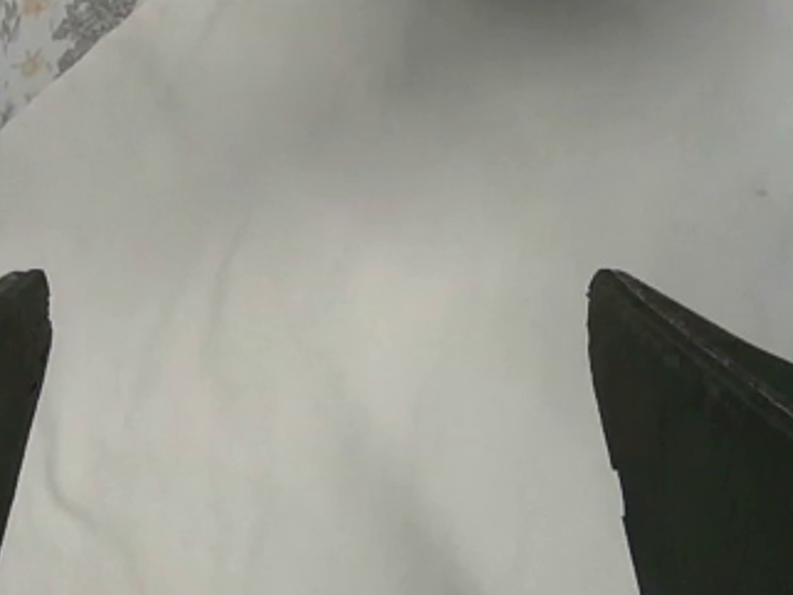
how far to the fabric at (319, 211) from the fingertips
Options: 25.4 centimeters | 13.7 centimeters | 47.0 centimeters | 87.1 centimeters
25.4 centimeters
